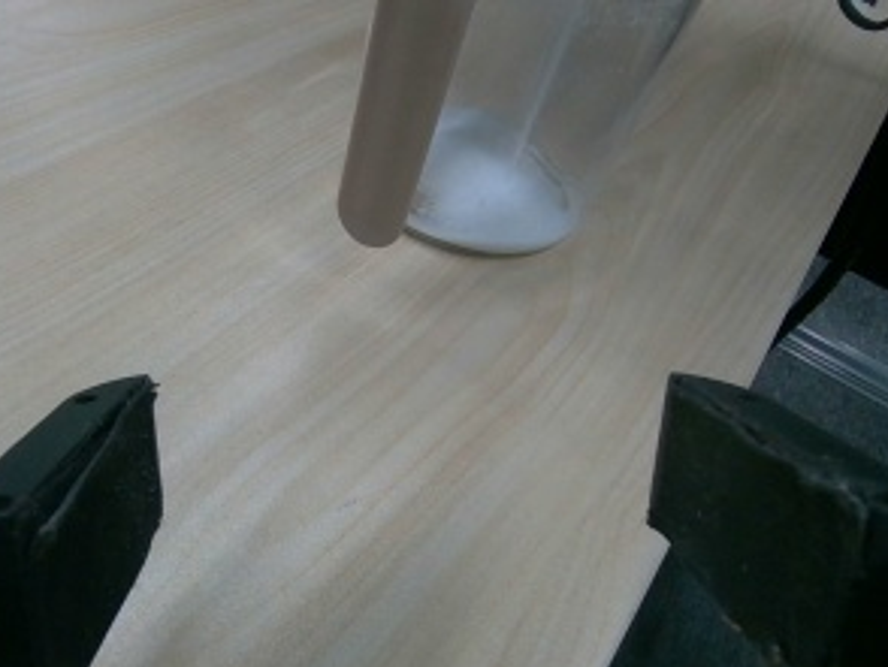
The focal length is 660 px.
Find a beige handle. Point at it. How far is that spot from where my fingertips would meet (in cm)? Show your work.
Where the fingertips would meet: pixel (412, 406), depth: about 11.4 cm
Beige handle: pixel (385, 173), depth: about 14.1 cm
Forward = object depth - fingertip depth = 14.1 - 11.4 = 2.7 cm
Right of the fingertips: about -0.4 cm
Down from the fingertips: about -4.8 cm
Straight-line distance = sqrt(forward^2 + right^2 + down^2) = sqrt(2.7^2 + (-0.4)^2 + (-4.8)^2) = 5.5 cm
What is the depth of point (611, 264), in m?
0.202
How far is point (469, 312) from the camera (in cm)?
17.8
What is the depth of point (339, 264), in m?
0.182
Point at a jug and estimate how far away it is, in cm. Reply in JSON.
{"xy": [499, 79], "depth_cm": 15.0}
